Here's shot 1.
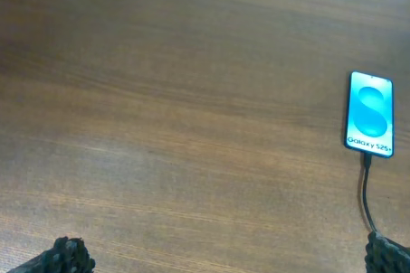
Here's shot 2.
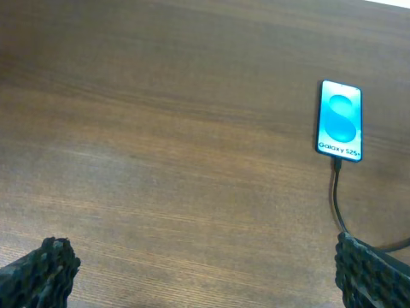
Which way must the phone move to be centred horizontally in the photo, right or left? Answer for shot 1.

left

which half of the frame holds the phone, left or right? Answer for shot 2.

right

